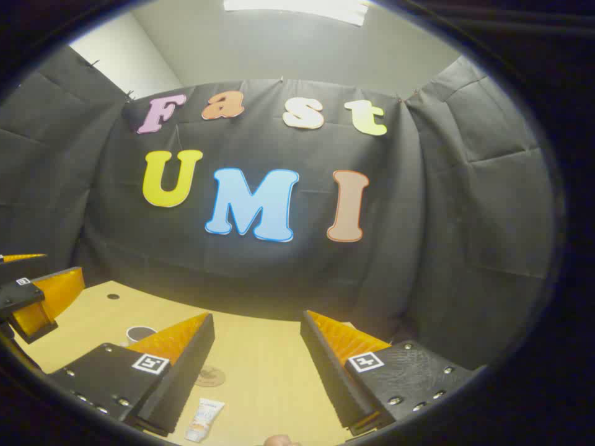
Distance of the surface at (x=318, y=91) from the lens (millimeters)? 837 mm
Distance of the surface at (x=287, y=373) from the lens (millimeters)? 370 mm
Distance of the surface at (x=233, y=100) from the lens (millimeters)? 800 mm
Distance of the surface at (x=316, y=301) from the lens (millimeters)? 729 mm
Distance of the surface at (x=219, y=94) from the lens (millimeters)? 797 mm
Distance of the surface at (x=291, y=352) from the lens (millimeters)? 480 mm
